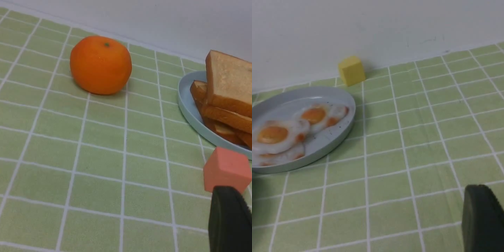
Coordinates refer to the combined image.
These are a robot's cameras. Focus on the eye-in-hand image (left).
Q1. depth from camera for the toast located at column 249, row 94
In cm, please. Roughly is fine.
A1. 36

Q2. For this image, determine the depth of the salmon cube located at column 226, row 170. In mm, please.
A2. 292

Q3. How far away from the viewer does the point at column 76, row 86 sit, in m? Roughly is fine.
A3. 0.40

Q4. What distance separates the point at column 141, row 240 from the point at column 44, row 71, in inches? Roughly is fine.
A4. 10

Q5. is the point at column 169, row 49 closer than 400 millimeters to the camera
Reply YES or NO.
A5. NO

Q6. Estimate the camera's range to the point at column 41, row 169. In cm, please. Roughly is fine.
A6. 28

